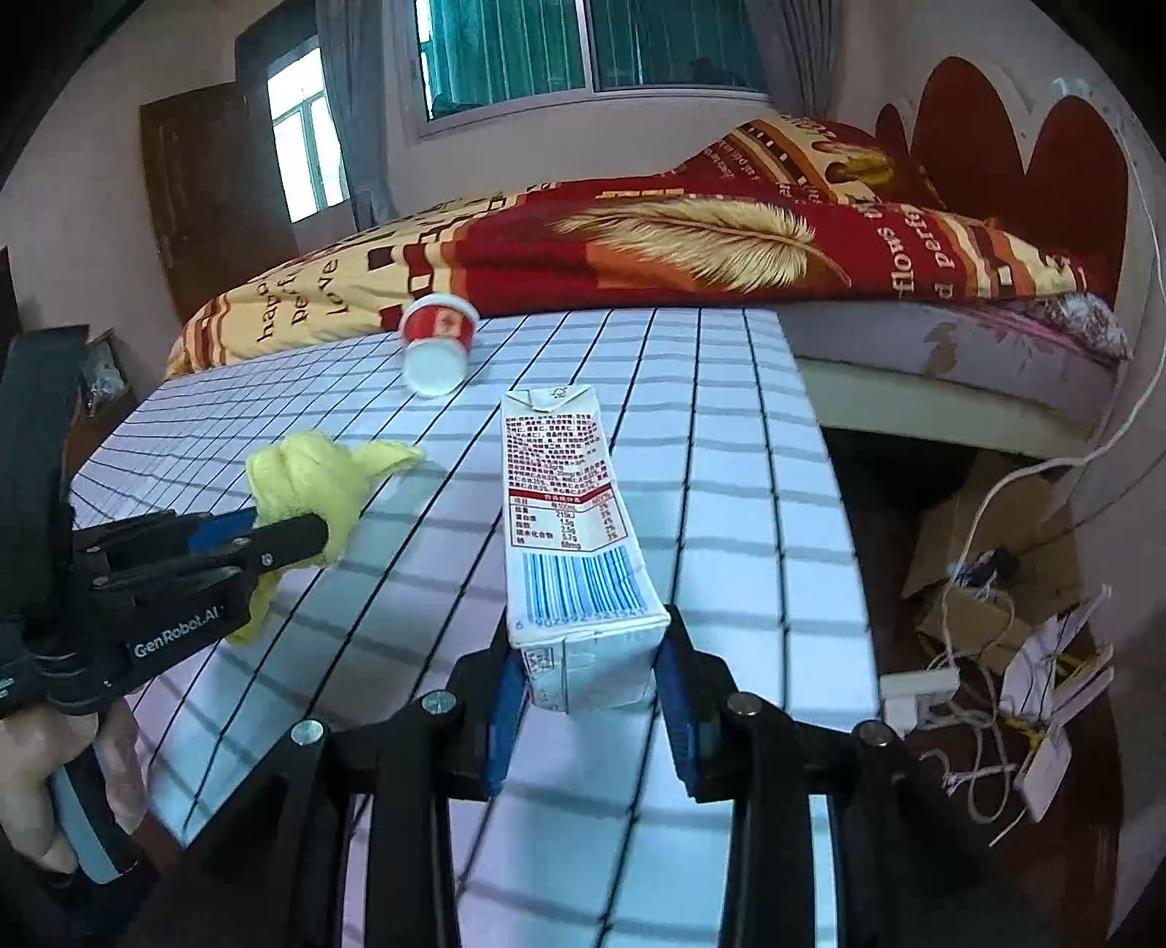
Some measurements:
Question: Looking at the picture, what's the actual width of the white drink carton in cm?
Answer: 3.5 cm

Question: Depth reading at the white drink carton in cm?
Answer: 12.5 cm

